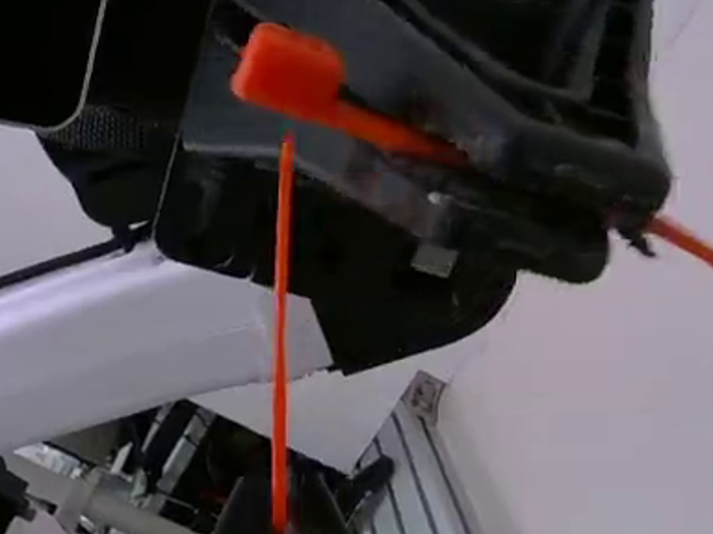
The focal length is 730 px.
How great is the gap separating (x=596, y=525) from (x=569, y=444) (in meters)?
0.08

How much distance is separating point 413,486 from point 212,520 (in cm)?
112.7

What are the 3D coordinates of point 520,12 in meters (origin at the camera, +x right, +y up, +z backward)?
(0.025, 0.038, -0.111)

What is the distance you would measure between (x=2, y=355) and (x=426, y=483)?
52.7 centimetres

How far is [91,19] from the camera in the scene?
11.7 cm

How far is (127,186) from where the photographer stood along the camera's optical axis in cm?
21.6

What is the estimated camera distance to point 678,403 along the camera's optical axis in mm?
523

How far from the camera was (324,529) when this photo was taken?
76 millimetres

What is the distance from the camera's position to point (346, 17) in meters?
0.08

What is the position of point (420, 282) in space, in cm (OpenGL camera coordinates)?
(1.3, -0.3, -15.8)

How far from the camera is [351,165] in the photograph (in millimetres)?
75

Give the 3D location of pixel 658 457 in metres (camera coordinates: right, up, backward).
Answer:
(0.202, -0.128, -0.517)

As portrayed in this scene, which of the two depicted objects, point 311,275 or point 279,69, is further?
point 311,275

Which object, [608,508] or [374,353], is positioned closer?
[374,353]

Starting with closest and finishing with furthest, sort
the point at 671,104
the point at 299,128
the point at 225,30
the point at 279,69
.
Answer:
the point at 279,69
the point at 299,128
the point at 225,30
the point at 671,104

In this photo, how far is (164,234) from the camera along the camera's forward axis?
0.439ft

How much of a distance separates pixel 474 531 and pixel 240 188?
572mm

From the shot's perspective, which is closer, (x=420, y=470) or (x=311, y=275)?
(x=311, y=275)

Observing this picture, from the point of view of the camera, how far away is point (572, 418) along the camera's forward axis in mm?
612

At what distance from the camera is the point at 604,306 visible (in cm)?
64.8

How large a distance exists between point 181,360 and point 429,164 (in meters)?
0.19

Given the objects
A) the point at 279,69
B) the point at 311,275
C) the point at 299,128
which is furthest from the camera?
the point at 311,275
